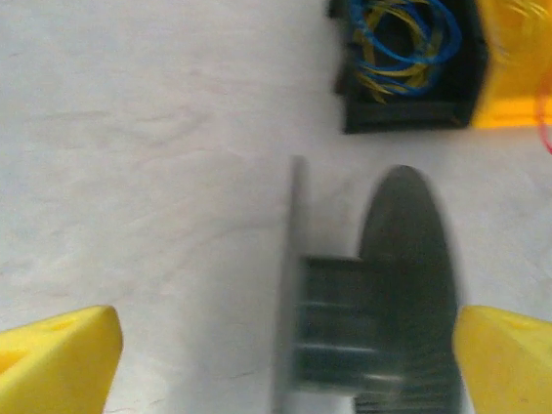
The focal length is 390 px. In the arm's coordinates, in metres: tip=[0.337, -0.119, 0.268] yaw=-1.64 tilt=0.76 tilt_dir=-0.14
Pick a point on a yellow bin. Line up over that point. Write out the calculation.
Yellow bin: pixel (533, 107)
Where the gripper would land: (269, 309)
Error right in the picture: about 0.240 m
Error up in the picture: about 0.171 m
Picture right, in the arm's axes = (cos(yaw), sin(yaw)) = (cos(-1.64), sin(-1.64)) = (-0.069, -0.998)
Picture up, in the arm's axes = (-sin(yaw), cos(yaw)) = (0.998, -0.069)
Move = error right * picture right + error up * picture up = 0.240 * (-0.069, -0.998) + 0.171 * (0.998, -0.069) = (0.154, -0.251) m
New position = tip + move = (0.337, -0.119) + (0.154, -0.251) = (0.491, -0.370) m
Length of the move = sqrt(0.154^2 + (-0.251)^2) = 0.294 m
Already lined up (within 0.02 m)? 0.294 >= 0.02, so no
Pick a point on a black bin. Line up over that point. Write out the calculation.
Black bin: pixel (407, 117)
Where the gripper would land: (269, 309)
Error right in the picture: about 0.123 m
Error up in the picture: about 0.162 m
Picture right, in the arm's axes = (cos(yaw), sin(yaw)) = (cos(-1.64), sin(-1.64)) = (-0.069, -0.998)
Picture up, in the arm's axes = (-sin(yaw), cos(yaw)) = (0.998, -0.069)
Move = error right * picture right + error up * picture up = 0.123 * (-0.069, -0.998) + 0.162 * (0.998, -0.069) = (0.153, -0.134) m
New position = tip + move = (0.337, -0.119) + (0.153, -0.134) = (0.490, -0.253) m
Length of the move = sqrt(0.153^2 + (-0.134)^2) = 0.203 m
Already lined up (within 0.02 m)? 0.203 >= 0.02, so no
